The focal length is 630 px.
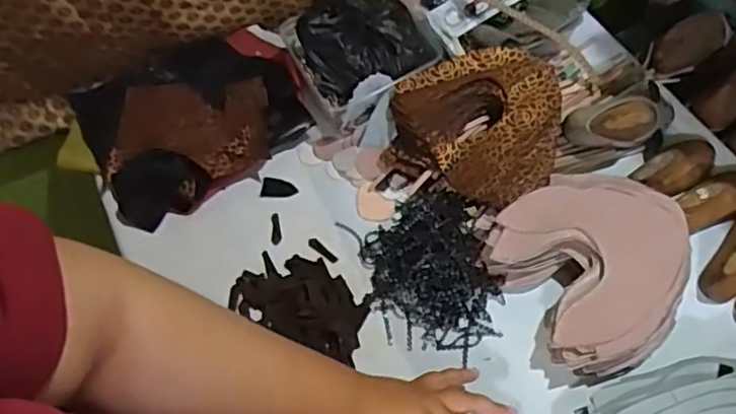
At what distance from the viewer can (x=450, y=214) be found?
0.691 meters

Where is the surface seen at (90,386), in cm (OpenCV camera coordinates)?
(-18.4, 11.9, 42.1)

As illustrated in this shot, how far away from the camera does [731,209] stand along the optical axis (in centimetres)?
69.4

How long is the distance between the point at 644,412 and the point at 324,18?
1.761ft

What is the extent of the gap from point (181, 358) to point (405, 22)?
1.695 ft

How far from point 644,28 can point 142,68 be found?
0.810 m

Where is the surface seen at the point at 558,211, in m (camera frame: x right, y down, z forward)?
(0.196, 0.005, 0.654)

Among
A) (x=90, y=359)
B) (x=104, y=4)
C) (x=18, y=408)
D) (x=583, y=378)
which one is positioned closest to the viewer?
(x=18, y=408)

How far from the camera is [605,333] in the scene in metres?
0.596

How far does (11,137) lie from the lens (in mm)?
892

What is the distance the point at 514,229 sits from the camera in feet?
2.148

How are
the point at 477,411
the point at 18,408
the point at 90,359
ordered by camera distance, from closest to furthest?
1. the point at 18,408
2. the point at 90,359
3. the point at 477,411

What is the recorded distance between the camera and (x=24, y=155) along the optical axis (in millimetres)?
914

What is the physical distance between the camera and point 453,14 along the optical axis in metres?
0.838

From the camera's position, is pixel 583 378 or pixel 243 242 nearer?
pixel 583 378

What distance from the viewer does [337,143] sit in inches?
31.19

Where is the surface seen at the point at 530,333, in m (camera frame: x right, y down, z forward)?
(0.169, 0.131, 0.656)

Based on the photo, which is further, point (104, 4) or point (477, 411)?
point (104, 4)

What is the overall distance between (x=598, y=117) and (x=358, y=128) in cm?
27.8

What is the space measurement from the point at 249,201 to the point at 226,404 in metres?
0.327

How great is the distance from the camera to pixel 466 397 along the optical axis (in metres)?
0.562

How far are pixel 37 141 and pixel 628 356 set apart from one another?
820 millimetres
